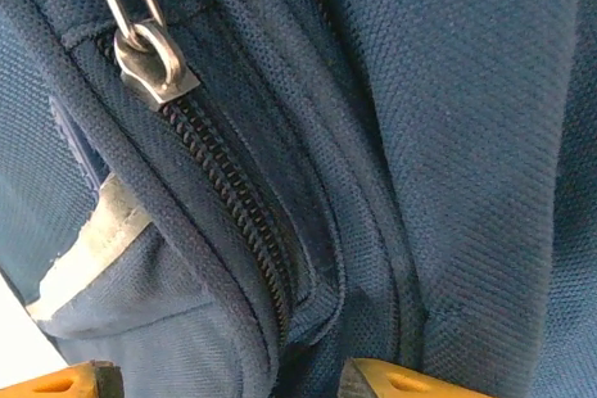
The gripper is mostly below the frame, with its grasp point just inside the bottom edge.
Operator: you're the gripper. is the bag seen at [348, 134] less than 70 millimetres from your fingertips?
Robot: Yes.
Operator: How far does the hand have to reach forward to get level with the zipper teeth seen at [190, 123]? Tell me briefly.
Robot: 6 millimetres.
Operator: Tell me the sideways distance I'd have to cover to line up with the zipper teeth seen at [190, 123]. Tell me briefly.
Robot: It's 7 millimetres left.
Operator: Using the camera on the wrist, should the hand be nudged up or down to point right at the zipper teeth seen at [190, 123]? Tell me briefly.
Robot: In the picture, up.
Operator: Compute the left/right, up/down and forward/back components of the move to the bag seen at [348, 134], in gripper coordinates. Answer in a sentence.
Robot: The gripper should go 17 millimetres right, 47 millimetres up and 5 millimetres forward.
